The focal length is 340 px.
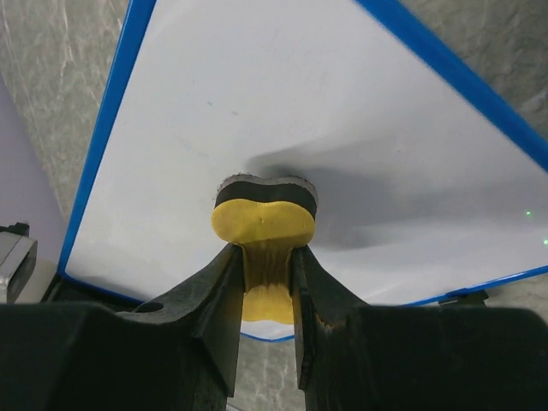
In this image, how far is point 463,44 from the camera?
180 millimetres

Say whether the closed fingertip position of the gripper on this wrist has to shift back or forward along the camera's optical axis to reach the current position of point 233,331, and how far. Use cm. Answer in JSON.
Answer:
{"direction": "back", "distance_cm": 4.2}

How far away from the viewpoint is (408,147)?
0.123 meters

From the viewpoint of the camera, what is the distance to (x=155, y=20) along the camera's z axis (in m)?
0.096

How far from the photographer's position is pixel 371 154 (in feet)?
0.413

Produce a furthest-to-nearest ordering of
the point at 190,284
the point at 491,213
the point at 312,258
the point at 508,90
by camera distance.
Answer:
1. the point at 508,90
2. the point at 491,213
3. the point at 312,258
4. the point at 190,284

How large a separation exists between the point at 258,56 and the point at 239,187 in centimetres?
4.3

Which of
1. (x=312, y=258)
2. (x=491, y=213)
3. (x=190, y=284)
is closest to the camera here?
(x=190, y=284)

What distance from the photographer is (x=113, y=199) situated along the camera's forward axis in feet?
0.560

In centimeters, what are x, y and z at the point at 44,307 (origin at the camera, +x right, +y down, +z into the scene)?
(-2.4, 1.1, 3.4)

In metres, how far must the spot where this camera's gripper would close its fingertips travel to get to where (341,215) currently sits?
0.038

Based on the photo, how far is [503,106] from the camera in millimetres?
107

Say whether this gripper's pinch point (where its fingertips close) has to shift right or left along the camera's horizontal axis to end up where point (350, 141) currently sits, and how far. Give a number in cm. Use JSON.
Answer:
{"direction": "right", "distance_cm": 3.0}

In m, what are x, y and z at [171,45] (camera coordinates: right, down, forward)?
(-0.033, -0.048, 0.101)

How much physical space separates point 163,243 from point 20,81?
605 millimetres

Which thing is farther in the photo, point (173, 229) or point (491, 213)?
point (173, 229)

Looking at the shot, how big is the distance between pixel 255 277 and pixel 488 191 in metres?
0.101

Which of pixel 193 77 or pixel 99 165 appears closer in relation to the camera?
pixel 193 77

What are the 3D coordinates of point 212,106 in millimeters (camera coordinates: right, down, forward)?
(-23, -33, 114)

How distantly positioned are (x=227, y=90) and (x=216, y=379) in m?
0.085

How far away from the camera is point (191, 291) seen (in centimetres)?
8.7

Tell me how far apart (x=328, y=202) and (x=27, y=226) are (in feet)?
0.764

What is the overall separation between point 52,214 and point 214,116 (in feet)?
2.501

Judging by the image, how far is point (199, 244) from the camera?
0.195 meters

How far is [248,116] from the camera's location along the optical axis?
0.116m

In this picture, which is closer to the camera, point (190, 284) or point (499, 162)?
point (190, 284)

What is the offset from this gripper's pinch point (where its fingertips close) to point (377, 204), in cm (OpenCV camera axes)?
(4.8, -1.8, 0.1)
